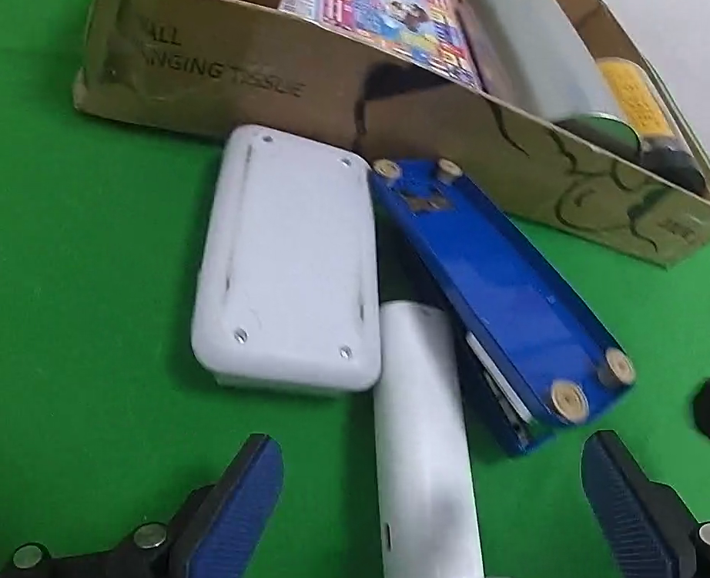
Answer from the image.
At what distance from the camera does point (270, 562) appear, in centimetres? about 14.7 centimetres
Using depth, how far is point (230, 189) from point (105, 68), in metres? about 0.091 metres
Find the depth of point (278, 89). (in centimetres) about 19.9 centimetres
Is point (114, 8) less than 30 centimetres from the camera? yes
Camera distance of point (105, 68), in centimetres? about 17.9 centimetres
